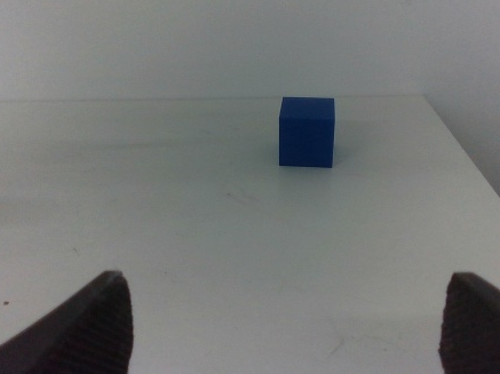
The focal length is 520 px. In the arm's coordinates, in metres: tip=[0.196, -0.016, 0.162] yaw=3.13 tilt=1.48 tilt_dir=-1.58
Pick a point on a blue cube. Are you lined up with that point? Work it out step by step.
Blue cube: pixel (306, 112)
Going straight down, the gripper lands: below the image
Offset right in the image ≈ 0.033 m
Offset up in the image ≈ 0.357 m
Image right, in the arm's axes = (cos(yaw), sin(yaw)) = (cos(3.13), sin(3.13)) = (-1.000, 0.012)
Image up, in the arm's axes = (-sin(yaw), cos(yaw)) = (-0.012, -1.000)
Move = offset right × image right + offset up × image up = 0.033 × (-1.000, 0.012) + 0.357 × (-0.012, -1.000) = (-0.037, -0.357) m
New position = tip + move = (0.196, -0.016) + (-0.037, -0.357) = (0.159, -0.373) m
Length of the move = √((-0.037)² + (-0.357)²) = 0.359 m
Lined up (within 0.02 m)? 0.359 ≥ 0.02, so no
